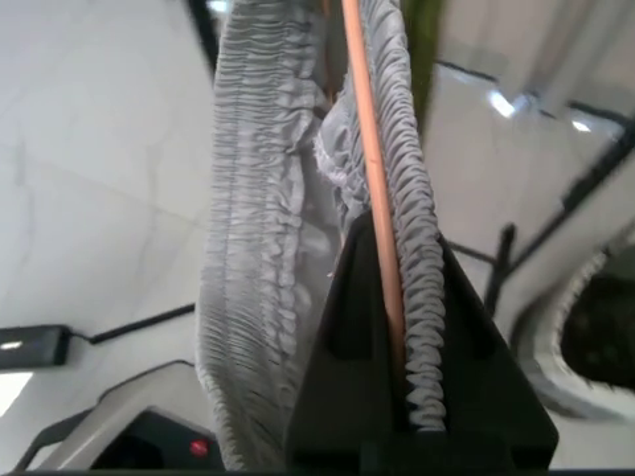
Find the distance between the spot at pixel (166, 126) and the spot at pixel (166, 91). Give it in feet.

roughly 0.5 feet

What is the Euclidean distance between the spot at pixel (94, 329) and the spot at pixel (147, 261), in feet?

roughly 0.7 feet

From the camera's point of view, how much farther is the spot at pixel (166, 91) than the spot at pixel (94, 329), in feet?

roughly 1.2 feet

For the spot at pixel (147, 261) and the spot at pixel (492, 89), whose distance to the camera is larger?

the spot at pixel (492, 89)

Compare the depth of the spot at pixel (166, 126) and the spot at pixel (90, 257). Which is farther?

the spot at pixel (166, 126)

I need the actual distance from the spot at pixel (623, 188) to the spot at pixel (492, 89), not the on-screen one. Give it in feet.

roughly 1.8 feet

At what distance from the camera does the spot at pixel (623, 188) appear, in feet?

roughly 4.3 feet

